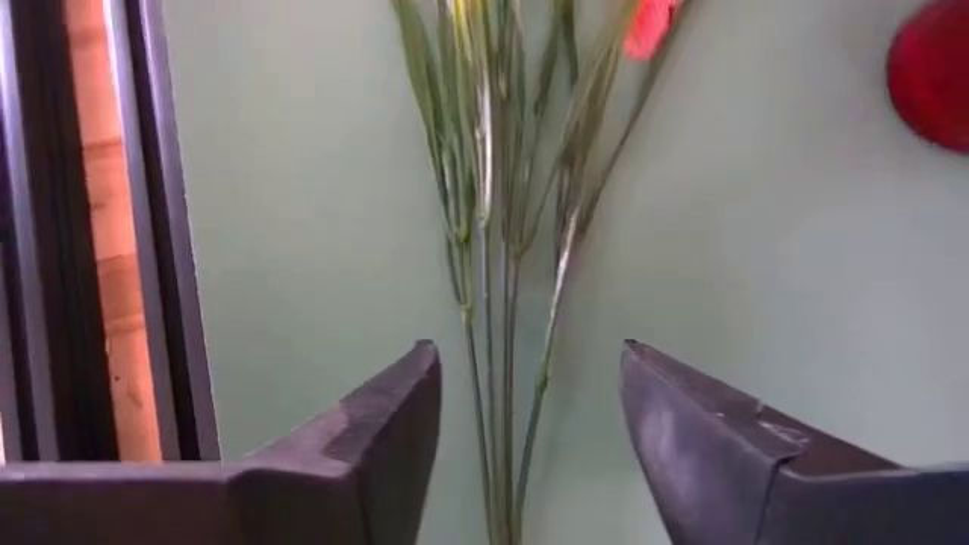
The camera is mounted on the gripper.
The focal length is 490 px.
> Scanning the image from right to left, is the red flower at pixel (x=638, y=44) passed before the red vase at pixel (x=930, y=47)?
no
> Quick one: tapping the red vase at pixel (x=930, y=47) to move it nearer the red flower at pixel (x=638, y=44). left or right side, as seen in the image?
right
